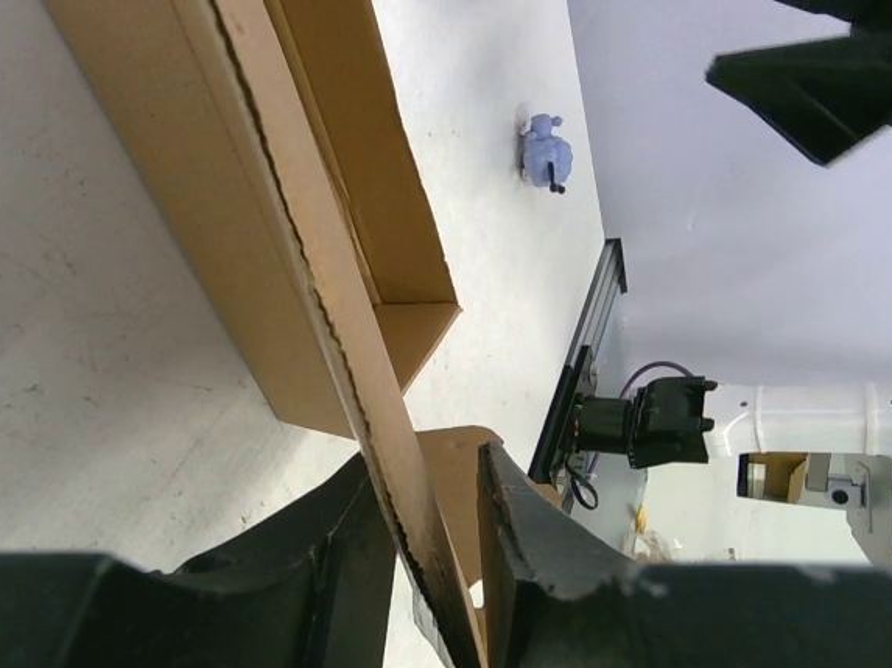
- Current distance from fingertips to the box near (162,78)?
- 132 millimetres
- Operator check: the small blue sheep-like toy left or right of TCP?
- Right
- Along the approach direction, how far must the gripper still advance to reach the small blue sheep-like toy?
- 380 millimetres
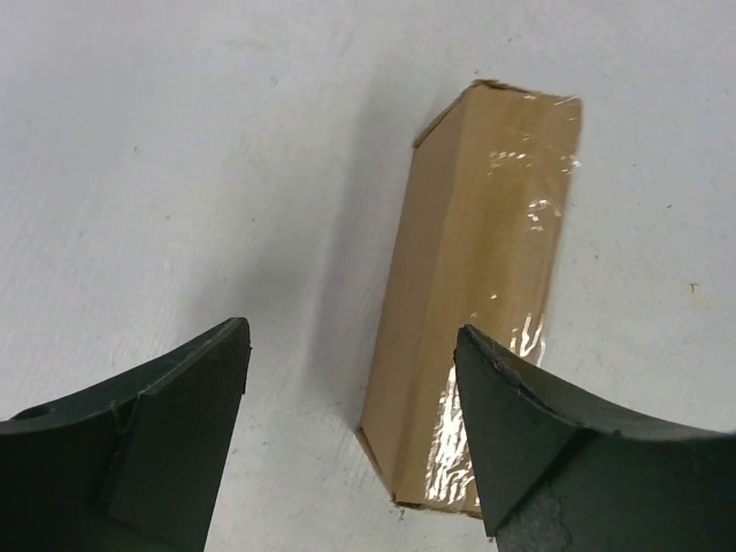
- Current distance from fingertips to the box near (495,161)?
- 103 millimetres
